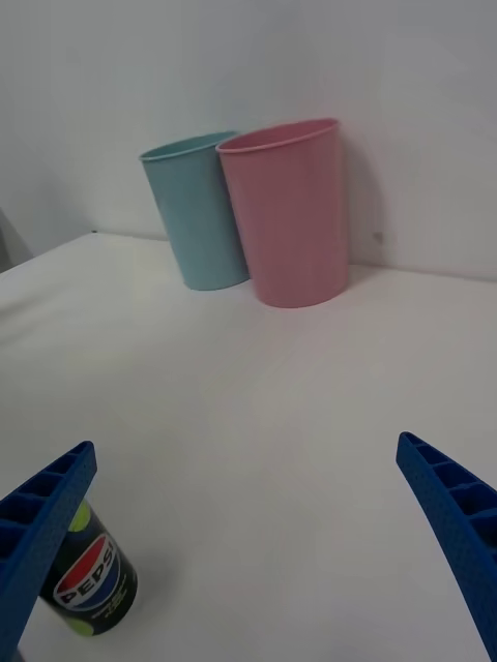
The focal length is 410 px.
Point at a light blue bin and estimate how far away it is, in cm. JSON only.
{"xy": [188, 187], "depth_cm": 59.0}
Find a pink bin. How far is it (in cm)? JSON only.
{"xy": [287, 199], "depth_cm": 49.9}
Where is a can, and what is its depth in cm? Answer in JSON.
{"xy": [88, 580], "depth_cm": 24.7}
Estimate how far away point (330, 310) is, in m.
0.558
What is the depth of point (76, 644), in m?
0.271
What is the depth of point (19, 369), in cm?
60.1
